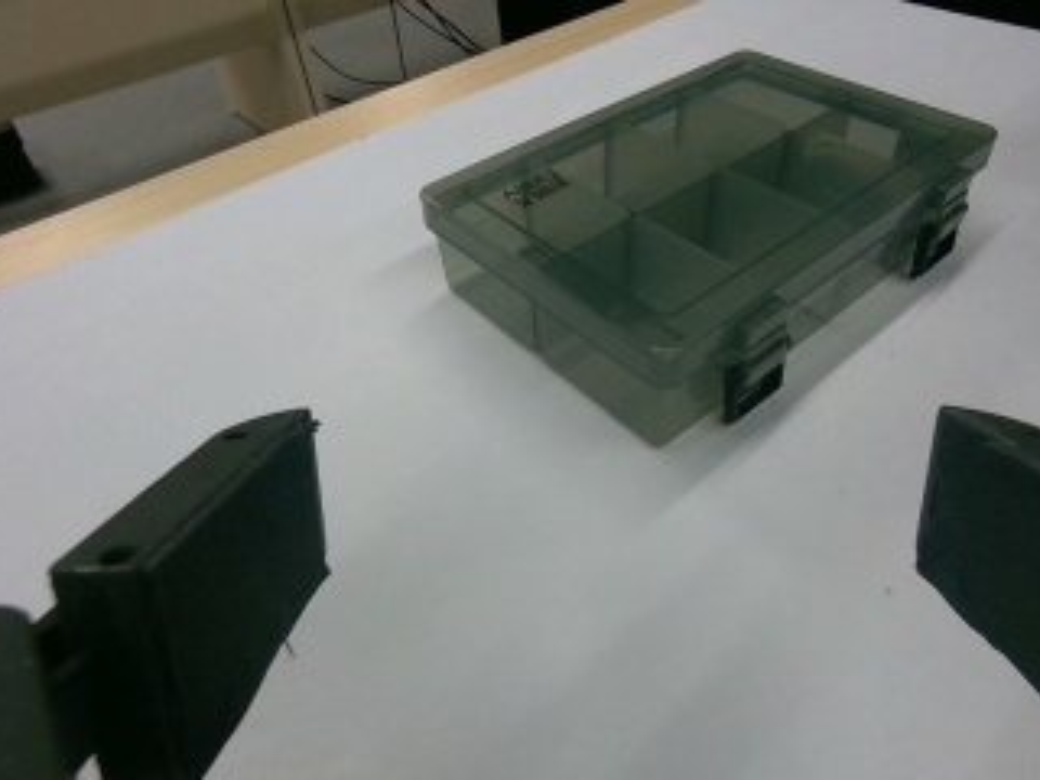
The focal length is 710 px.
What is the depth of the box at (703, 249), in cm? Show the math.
Real size ≈ 21.3 cm
Endpoints: (508, 333), (989, 127)
Size in the image = √((989 − 508)² + (333 − 127)²) = 523 px
Depth = focal length × real size / size in the image = 710 × 21.3 / 523 = 28.9 cm
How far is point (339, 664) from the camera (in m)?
0.19
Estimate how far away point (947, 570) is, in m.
0.09
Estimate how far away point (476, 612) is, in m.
0.20
